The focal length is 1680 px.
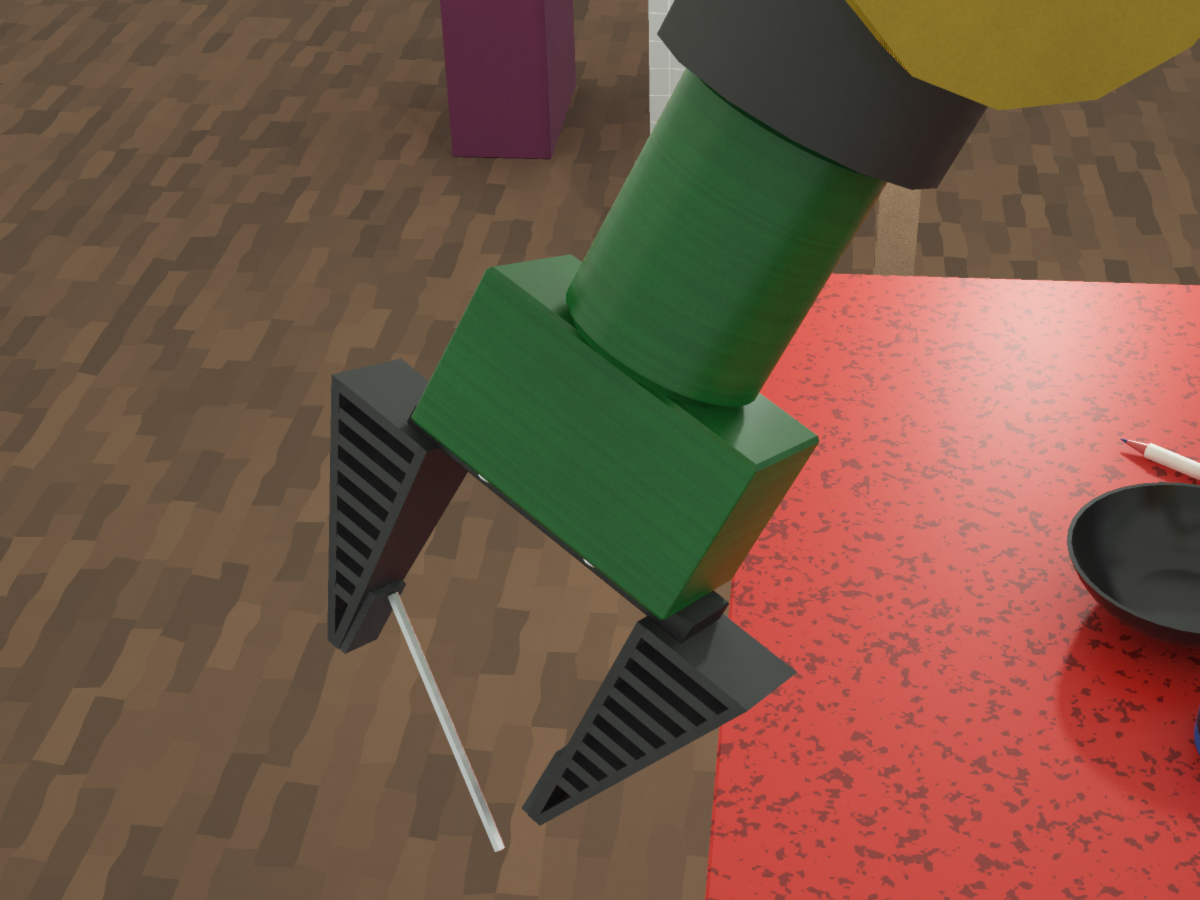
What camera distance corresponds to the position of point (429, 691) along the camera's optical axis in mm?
448

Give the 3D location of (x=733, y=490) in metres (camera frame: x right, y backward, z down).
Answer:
(0.030, -0.373, 0.009)

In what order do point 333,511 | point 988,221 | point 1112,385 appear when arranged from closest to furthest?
point 333,511, point 1112,385, point 988,221

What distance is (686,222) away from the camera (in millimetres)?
361

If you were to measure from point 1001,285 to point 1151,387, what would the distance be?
17.9 centimetres

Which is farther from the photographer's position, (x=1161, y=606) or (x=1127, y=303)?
(x=1127, y=303)

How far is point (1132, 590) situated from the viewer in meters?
1.056

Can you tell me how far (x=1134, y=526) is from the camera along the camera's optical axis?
3.556 ft

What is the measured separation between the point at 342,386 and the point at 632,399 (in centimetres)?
8.5

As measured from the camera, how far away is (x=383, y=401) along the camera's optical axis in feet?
1.404

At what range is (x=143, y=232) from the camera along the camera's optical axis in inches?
130.99

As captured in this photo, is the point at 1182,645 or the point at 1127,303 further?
the point at 1127,303

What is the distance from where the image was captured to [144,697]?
2215 millimetres

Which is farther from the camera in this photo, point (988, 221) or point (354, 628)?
point (988, 221)

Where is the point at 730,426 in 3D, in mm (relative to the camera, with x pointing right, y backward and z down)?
(30, -382, -5)

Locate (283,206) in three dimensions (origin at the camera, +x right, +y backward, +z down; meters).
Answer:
(-0.642, -3.406, -0.494)

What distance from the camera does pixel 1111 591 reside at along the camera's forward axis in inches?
41.40

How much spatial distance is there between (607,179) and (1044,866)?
271.2 centimetres

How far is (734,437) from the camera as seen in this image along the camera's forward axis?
37.8cm

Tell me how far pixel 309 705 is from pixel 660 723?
185.4 centimetres

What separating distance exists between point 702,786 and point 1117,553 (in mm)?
1061

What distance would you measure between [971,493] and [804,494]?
0.114m

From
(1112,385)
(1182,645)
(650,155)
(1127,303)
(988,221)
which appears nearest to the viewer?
(650,155)
